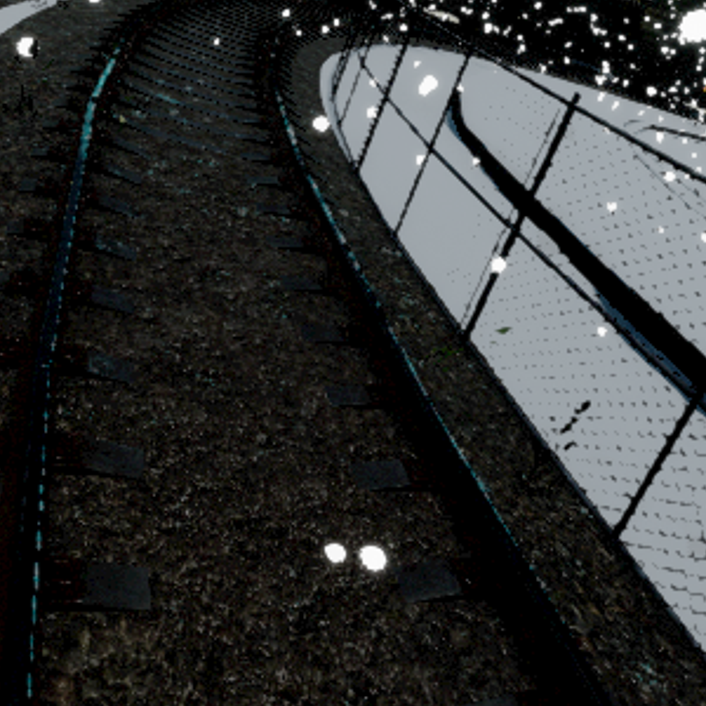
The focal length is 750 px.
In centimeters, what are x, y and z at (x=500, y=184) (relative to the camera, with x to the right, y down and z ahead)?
(233, -270, 1154)

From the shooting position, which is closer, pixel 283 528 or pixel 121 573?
pixel 121 573

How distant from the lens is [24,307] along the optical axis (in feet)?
14.1

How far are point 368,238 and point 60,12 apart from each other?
7057 millimetres

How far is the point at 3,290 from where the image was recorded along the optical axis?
4318 mm

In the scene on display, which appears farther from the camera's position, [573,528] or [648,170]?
[648,170]

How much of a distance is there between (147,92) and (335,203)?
112 inches

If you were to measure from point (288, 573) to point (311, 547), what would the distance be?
0.66 feet

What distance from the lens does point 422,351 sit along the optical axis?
556cm

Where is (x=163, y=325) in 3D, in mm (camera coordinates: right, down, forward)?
(-1139, -201, 4654)

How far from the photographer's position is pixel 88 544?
3.20 metres

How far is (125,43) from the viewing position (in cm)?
926

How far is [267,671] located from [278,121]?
7276mm

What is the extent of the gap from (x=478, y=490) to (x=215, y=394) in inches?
58.9

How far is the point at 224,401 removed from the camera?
168 inches

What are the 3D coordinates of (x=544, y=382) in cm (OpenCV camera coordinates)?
(155, 19, 615)

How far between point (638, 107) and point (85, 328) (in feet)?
120

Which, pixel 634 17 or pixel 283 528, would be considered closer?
pixel 283 528

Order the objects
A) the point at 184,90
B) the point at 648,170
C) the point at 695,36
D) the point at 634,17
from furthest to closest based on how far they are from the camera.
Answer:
the point at 634,17, the point at 648,170, the point at 184,90, the point at 695,36

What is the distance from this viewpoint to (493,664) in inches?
135

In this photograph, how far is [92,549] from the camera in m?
3.19

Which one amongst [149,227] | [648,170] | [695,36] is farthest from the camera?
[648,170]

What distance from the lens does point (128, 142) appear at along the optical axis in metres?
6.92
